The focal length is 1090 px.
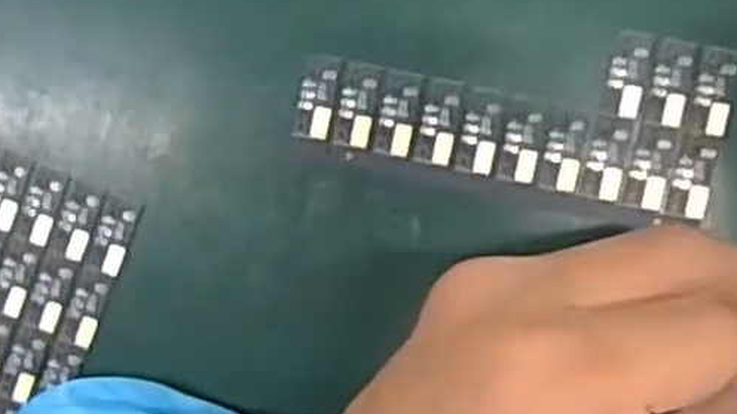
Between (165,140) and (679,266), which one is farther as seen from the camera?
(165,140)

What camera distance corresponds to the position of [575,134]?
0.271 metres

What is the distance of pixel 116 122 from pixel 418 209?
80 millimetres

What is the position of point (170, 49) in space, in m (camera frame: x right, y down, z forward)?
(-0.051, -0.040, 0.276)

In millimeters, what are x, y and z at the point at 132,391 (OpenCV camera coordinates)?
(-56, 44, 255)

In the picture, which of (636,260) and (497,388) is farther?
(636,260)

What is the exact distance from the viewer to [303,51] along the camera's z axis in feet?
0.896

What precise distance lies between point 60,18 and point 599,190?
0.143 meters

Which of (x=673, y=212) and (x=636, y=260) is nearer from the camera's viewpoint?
(x=636, y=260)

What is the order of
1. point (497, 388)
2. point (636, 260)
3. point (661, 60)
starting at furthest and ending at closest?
point (661, 60)
point (636, 260)
point (497, 388)

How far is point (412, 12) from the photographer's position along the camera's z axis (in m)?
0.274

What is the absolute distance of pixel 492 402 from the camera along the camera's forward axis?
20.0cm

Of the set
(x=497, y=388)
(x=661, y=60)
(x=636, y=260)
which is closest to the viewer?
(x=497, y=388)

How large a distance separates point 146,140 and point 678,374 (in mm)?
142

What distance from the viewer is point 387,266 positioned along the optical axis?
0.273 meters

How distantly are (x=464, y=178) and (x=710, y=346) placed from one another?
0.263 ft

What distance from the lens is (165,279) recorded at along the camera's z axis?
276 millimetres

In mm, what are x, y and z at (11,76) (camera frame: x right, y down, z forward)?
(-93, -34, 278)

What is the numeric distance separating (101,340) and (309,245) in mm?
60

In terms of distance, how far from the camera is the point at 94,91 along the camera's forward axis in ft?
0.908

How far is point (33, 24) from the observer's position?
278 millimetres

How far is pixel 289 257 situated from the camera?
275 millimetres

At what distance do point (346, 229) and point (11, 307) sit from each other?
0.090 metres
